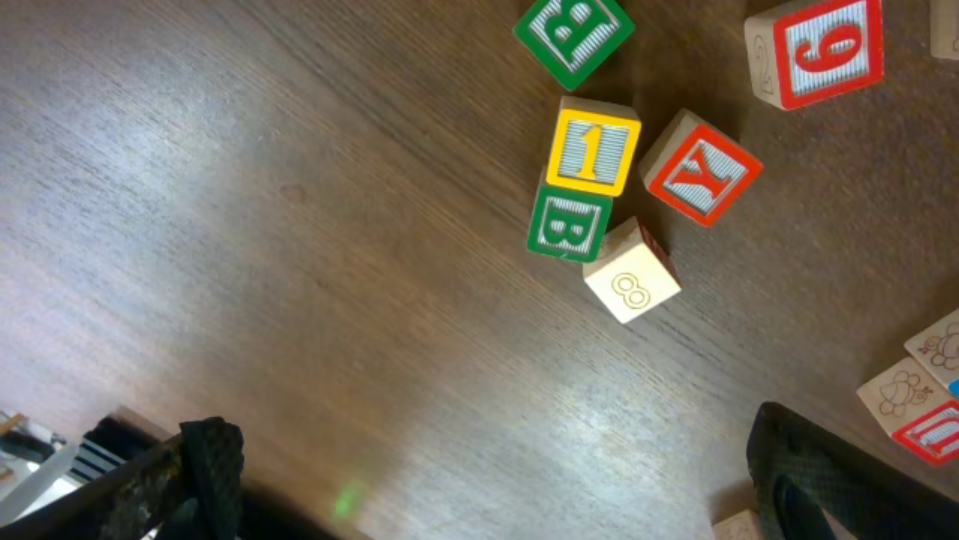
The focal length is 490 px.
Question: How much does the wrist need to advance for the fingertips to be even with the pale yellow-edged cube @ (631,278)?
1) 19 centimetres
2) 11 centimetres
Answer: 2

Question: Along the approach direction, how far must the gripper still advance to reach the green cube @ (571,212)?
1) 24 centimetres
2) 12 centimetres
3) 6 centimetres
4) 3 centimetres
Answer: 2

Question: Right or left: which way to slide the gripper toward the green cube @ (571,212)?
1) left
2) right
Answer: 2

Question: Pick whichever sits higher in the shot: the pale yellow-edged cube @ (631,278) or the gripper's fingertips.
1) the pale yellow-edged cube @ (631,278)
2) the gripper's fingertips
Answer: 1

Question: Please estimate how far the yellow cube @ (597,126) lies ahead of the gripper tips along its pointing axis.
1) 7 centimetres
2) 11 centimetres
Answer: 2

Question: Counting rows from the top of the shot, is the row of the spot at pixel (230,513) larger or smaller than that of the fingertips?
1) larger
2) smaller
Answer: 1

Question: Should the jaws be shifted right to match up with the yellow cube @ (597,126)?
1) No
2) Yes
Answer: 2

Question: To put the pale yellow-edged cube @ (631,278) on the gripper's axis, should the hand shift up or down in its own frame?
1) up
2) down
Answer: 2

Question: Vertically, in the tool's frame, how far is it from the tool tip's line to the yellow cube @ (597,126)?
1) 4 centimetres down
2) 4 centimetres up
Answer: 2

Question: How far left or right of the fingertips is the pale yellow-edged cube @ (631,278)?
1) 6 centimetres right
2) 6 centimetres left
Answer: 1

